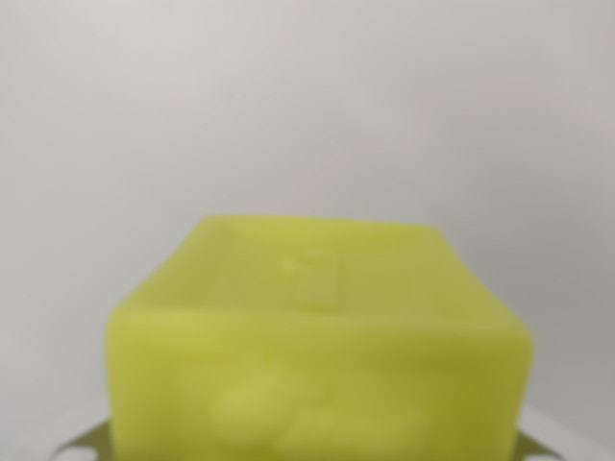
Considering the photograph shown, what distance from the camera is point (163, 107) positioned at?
1.126 feet

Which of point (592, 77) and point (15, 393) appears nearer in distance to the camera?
point (592, 77)

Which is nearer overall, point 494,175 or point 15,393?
point 494,175

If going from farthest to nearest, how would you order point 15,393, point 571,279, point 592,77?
point 15,393 → point 571,279 → point 592,77

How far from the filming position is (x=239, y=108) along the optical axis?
0.343 m

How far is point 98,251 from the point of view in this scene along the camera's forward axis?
0.371 metres

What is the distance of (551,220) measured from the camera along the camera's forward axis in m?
0.364

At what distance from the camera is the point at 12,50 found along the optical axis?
0.333 meters

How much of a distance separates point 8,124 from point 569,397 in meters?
0.478

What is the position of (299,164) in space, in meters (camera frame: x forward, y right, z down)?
(0.354, -0.012, -0.049)

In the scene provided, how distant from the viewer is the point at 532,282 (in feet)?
1.235

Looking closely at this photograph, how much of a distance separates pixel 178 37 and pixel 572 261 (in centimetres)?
32.8

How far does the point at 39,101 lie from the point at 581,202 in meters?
0.394

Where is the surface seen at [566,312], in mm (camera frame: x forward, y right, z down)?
(382, 195, 63)

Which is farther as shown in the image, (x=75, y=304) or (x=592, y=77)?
(x=75, y=304)

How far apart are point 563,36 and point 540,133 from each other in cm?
6.4

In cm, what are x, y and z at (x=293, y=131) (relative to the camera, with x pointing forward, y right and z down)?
(34.8, -1.6, -7.2)

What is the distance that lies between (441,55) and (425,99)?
30 millimetres

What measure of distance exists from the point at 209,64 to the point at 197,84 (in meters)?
0.016

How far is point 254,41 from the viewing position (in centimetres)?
33.2

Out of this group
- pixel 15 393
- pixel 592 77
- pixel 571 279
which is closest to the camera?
pixel 592 77

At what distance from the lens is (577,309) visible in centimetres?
38.1

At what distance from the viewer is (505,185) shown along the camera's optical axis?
14.09 inches
